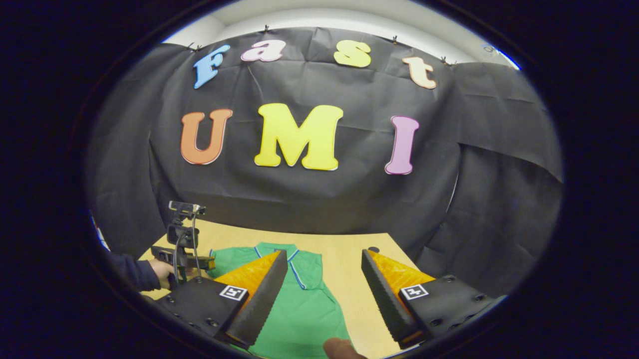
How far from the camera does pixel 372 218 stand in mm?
727

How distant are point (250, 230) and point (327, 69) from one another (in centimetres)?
95.7

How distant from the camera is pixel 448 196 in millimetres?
686

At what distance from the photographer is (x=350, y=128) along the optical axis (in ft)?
2.074

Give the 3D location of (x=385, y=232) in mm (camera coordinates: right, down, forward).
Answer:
(339, 283, 756)

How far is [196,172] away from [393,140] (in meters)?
0.928

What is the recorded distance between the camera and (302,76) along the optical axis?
0.586 m

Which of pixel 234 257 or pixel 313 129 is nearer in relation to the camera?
pixel 234 257

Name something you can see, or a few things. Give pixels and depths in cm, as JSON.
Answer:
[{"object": "shirt", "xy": [305, 304], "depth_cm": 31.4}]

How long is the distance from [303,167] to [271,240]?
1.236 ft

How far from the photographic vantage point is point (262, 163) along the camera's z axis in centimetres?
63.4

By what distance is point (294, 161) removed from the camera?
644mm

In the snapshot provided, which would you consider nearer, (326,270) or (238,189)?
(326,270)

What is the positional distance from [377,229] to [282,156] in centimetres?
60.0

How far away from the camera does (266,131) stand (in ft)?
2.012

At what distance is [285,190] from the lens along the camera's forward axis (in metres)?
0.656

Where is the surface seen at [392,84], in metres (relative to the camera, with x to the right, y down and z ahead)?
(0.369, -0.587, 0.611)

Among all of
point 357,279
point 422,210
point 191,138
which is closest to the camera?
point 357,279
